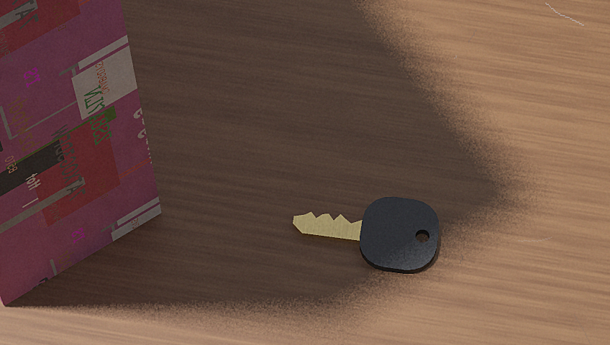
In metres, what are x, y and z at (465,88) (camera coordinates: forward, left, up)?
(0.593, -0.047, 0.025)

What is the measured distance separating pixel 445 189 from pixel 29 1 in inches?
6.82

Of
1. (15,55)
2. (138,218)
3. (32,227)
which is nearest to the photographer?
(15,55)

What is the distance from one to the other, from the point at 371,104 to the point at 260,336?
7.9cm

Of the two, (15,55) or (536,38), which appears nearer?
(15,55)

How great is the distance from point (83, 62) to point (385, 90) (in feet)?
0.445

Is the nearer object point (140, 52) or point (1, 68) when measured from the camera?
point (1, 68)

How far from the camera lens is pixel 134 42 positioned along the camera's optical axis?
1.973 ft

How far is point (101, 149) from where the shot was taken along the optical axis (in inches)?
20.57

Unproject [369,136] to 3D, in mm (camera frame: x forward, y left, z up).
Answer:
(587, -19, 11)

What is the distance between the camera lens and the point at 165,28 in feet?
1.979

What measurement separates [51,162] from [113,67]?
36 millimetres

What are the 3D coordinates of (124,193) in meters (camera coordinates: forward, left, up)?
(0.552, 0.049, -0.006)

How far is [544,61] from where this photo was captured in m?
0.596

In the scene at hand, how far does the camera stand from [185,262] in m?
0.571

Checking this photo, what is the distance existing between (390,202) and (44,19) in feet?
0.498

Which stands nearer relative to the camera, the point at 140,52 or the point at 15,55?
the point at 15,55

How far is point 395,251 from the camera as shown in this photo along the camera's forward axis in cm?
56.8

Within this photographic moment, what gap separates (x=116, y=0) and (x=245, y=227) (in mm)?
125

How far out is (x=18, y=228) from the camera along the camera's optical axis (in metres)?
0.532

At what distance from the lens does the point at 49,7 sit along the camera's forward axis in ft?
1.482

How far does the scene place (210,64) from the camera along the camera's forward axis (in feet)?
1.961

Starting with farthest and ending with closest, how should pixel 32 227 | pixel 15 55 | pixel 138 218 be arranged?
pixel 138 218 > pixel 32 227 > pixel 15 55
